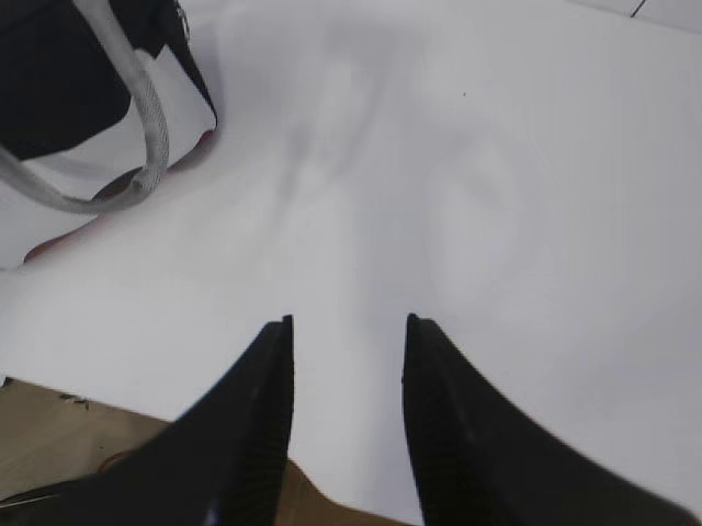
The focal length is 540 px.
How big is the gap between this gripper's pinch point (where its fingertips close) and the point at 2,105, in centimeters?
30.6

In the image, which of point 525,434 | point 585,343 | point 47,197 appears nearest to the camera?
point 525,434

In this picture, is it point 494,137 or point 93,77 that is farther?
point 494,137

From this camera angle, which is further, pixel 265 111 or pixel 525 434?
pixel 265 111

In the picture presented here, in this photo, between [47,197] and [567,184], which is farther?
[567,184]

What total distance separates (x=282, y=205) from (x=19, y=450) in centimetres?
100.5

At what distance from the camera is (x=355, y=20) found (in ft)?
1.989

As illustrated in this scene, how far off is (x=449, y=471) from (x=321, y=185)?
0.459 metres

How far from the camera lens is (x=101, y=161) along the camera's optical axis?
1.387 ft

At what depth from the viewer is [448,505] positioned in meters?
0.083

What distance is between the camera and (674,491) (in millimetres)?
444

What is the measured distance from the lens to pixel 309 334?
1.549 feet

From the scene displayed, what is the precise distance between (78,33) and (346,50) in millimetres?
313

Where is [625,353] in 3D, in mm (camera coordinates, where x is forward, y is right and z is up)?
(486, 244, -99)

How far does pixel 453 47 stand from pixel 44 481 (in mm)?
1158

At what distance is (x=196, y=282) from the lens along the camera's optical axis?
19.02 inches

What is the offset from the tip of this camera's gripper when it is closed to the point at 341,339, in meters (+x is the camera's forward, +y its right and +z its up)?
(0.351, -0.009, -0.059)

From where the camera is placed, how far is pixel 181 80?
0.450 m

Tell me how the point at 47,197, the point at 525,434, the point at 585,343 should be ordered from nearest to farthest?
the point at 525,434, the point at 47,197, the point at 585,343

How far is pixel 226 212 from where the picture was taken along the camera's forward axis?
511 millimetres

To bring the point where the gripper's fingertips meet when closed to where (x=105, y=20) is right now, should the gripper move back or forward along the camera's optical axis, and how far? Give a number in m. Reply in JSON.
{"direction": "forward", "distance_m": 0.210}

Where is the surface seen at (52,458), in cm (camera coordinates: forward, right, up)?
(113.7, -63.1, -45.2)

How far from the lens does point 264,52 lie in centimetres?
58.3

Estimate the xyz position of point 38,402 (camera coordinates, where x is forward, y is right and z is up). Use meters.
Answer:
(1.175, -0.681, -0.346)

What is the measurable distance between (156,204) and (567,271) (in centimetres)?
39.4

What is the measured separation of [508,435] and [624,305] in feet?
1.601

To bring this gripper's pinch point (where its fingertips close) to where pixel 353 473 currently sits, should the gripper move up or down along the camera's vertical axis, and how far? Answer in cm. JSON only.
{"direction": "down", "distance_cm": 15.9}
